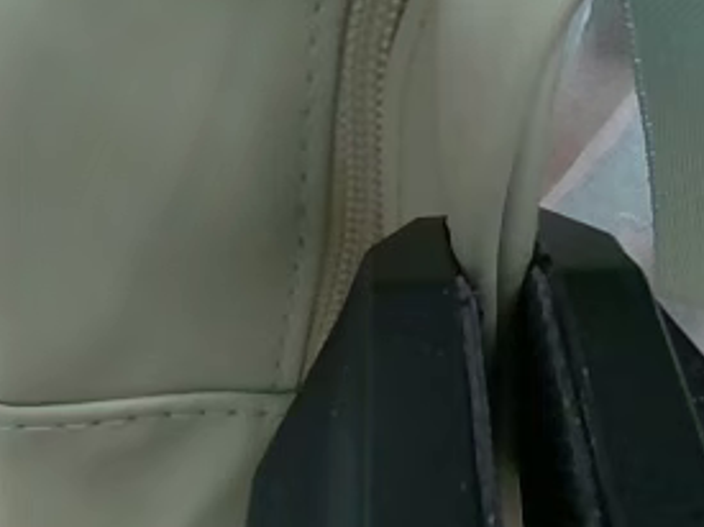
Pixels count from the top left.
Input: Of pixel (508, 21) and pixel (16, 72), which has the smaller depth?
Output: pixel (508, 21)
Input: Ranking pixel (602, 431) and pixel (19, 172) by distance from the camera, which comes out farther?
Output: pixel (19, 172)
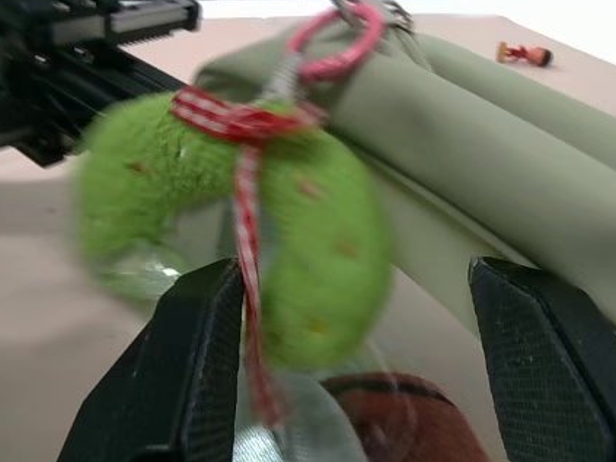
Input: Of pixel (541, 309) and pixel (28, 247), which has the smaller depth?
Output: pixel (541, 309)
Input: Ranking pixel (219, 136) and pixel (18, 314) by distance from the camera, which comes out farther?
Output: pixel (18, 314)
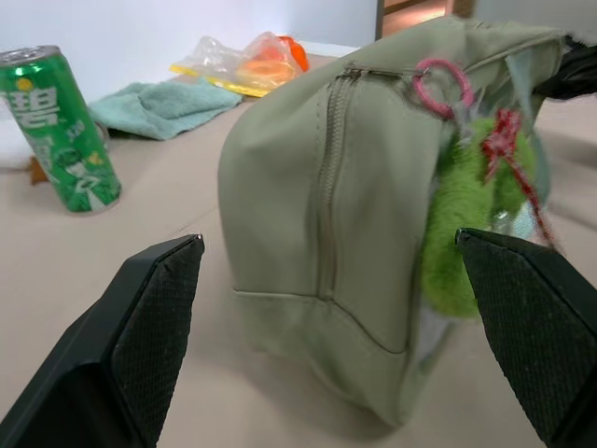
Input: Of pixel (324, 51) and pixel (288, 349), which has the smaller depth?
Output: pixel (288, 349)
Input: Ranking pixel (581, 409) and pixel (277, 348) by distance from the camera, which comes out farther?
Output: pixel (277, 348)
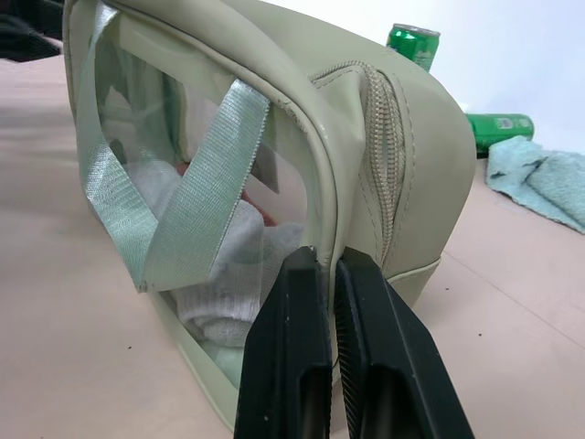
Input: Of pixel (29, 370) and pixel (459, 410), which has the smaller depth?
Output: pixel (459, 410)
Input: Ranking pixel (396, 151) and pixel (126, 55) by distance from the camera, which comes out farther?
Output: pixel (126, 55)
